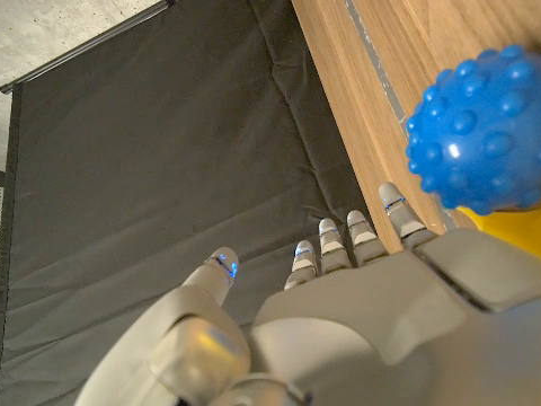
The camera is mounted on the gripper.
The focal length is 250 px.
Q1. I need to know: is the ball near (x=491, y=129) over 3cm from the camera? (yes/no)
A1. Yes

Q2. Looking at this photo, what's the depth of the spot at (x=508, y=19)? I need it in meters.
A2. Roughly 0.105m

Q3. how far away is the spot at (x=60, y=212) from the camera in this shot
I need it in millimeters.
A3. Roughly 665mm

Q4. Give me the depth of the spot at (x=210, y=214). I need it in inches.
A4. Roughly 21.6in

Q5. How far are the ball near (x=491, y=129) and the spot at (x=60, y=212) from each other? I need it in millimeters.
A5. Roughly 826mm

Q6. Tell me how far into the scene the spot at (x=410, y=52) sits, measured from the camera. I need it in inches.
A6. Roughly 7.3in

